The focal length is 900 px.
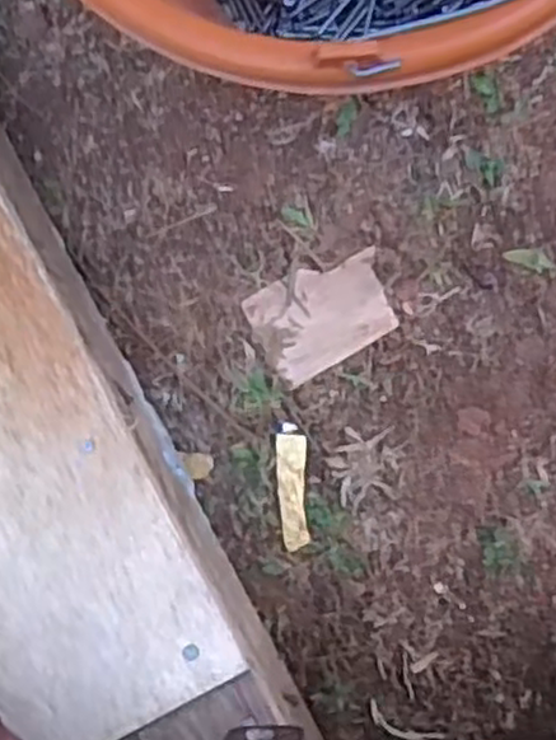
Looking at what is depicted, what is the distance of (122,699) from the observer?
401mm

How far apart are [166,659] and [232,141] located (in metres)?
0.256

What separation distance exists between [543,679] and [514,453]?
0.372 feet

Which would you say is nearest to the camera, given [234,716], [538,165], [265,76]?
[265,76]

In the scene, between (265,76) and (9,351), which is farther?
(9,351)

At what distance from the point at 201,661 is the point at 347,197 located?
0.768 ft

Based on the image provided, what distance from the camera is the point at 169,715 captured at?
15.69 inches

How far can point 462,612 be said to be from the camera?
1.477ft

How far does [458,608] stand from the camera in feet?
1.477

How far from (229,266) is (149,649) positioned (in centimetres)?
19.1

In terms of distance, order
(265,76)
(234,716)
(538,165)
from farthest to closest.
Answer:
(538,165), (234,716), (265,76)

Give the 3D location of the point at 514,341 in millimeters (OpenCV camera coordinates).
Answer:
(117, -14, 442)

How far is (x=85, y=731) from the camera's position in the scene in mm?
401

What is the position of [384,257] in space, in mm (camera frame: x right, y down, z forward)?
(54, -57, 451)

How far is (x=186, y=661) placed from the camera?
399mm

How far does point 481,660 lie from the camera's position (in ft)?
1.471

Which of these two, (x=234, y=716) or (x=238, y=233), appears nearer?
(x=234, y=716)

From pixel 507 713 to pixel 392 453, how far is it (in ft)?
0.466

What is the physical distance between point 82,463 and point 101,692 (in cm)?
10.2

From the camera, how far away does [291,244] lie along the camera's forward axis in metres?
0.459

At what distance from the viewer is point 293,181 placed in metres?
0.461

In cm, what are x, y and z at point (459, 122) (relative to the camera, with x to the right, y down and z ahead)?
(9.1, -12.3, 44.5)
